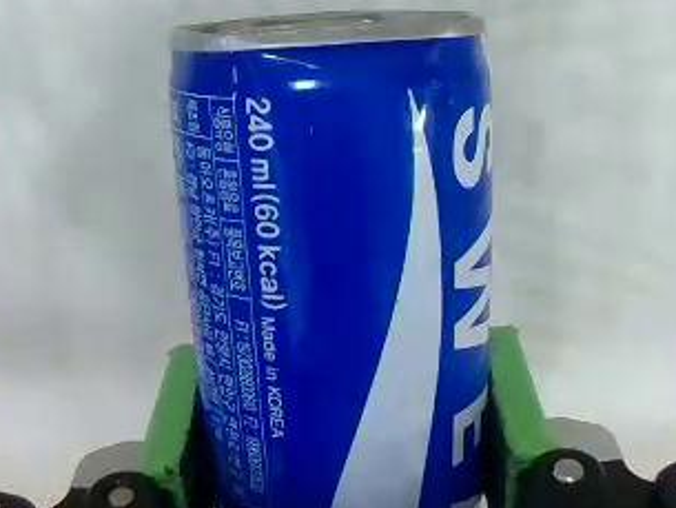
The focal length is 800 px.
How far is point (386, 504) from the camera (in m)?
0.117
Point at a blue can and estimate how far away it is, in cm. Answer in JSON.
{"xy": [333, 158], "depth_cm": 10.5}
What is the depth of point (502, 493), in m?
0.116
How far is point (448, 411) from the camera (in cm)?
11.7
